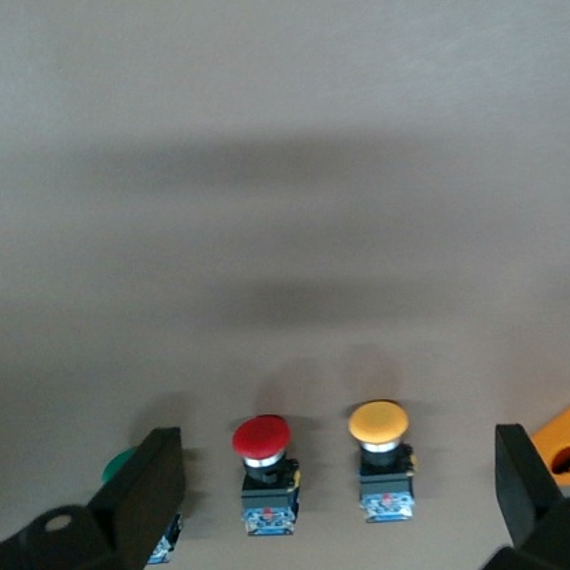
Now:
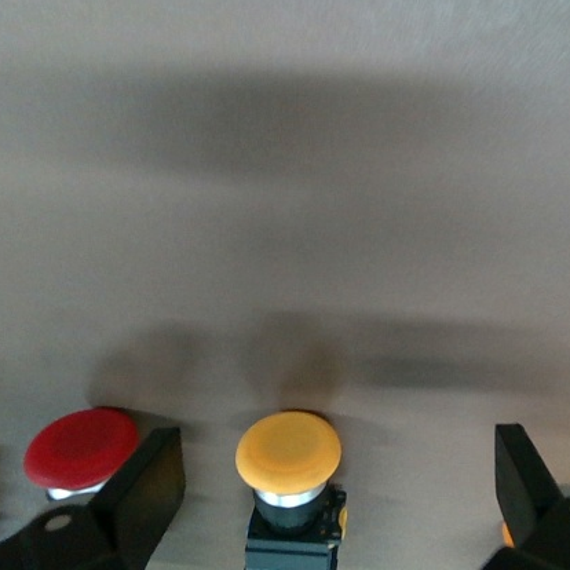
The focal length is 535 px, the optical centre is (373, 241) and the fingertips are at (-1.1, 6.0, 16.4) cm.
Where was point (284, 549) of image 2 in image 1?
[382, 479]
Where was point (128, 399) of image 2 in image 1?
[278, 408]
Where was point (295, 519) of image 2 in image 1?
[386, 460]
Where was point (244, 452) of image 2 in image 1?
[354, 424]
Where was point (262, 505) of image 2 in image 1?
[367, 455]
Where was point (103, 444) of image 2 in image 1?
[272, 433]
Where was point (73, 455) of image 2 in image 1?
[258, 440]
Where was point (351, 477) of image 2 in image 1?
[415, 437]
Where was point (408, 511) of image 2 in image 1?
[451, 455]
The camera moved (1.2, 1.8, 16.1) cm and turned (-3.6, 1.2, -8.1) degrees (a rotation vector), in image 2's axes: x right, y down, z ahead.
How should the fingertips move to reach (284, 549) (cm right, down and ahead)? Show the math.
Match in image 1: (382, 479)
Lens distortion: small
Without the rotation = (382, 479) rotated by (3.6, -1.2, 8.1) degrees = (340, 438)
Parallax in y = 438 − 549 = -111 px
Pixels from centre = 438 − 241 = 197 px
Depth = (focal length × move down − pixels from centre × move ahead) ÷ parallax = (535 × 1.8 − 197 × 16.1) ÷ (-111) = (963 − 3171.7) ÷ (-111) = -2208.7 ÷ (-111) = 19.9 cm
Right of the camera = (x − centre x) × depth ÷ focal length = (284 − 373) × 19.9 ÷ 535 = -3.3 cm
Down from the camera = (y − centre y) × depth ÷ focal length = (549 − 241) × 19.9 ÷ 535 = 11.5 cm
Offset = (right, down, depth) − fingertips = (-3.3, 11.5, 19.9) − (-1.1, 6.0, 16.4) = (-2.2, 5.5, 3.5) cm
Between the fingers? no
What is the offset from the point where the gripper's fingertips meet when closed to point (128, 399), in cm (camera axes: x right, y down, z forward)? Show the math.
Match in image 1: (278, 408)
Lens distortion: small
Without the rotation = (278, 408) rotated by (3.6, -1.2, 8.1) degrees = (248, 357)
Parallax in x = 248 − 128 = 120 px
Pixels from centre = 248 − 373 = -125 px
Depth = (focal length × move right − pixels from centre × move ahead) ÷ parallax = (535 × 1.2 − (-125) × 16.1) ÷ 120 = (642 − (-2012.5)) ÷ 120 = 2654.5 ÷ 120 = 22.1 cm
Right of the camera = (x − centre x) × depth ÷ focal length = (128 − 373) × 22.1 ÷ 535 = -10.1 cm
Down from the camera = (y − centre y) × depth ÷ focal length = (399 − 241) × 22.1 ÷ 535 = 6.5 cm
Offset = (right, down, depth) − fingertips = (-10.1, 6.5, 22.1) − (-1.1, 6.0, 16.4) = (-9.0, 0.5, 5.7) cm
Between the fingers? no
